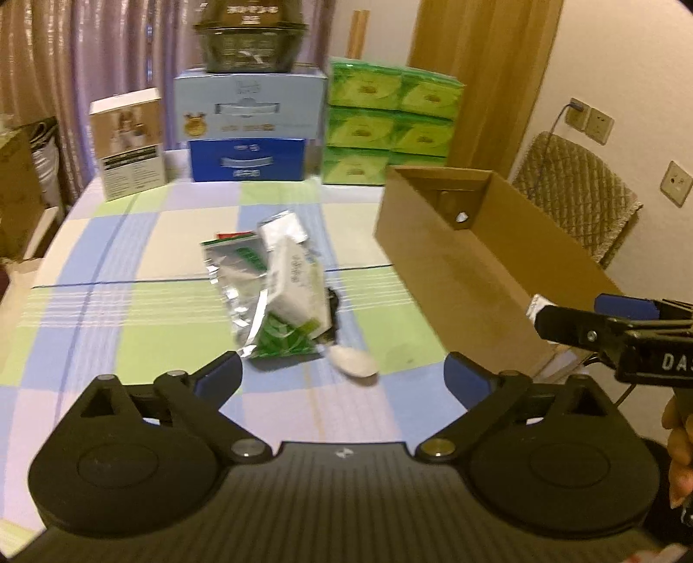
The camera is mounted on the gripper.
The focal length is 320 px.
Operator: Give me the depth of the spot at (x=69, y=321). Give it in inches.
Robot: Along the camera's viewing axis, the spot at (x=69, y=321) is 11.9 in out.
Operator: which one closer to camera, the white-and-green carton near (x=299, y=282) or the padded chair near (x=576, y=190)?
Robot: Of the two, the white-and-green carton near (x=299, y=282) and the padded chair near (x=576, y=190), the one nearest the camera is the white-and-green carton.
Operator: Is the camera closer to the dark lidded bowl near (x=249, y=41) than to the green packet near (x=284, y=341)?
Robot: No.
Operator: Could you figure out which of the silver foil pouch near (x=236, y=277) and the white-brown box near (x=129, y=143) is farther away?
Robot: Depth comparison of the silver foil pouch near (x=236, y=277) and the white-brown box near (x=129, y=143): the farther is the white-brown box.
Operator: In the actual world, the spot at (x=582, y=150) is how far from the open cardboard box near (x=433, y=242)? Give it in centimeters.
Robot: The distance of the spot at (x=582, y=150) from the open cardboard box near (x=433, y=242) is about 71.6 cm.
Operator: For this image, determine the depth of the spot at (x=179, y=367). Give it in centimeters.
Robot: The estimated depth of the spot at (x=179, y=367) from the camera is 30.2 cm.
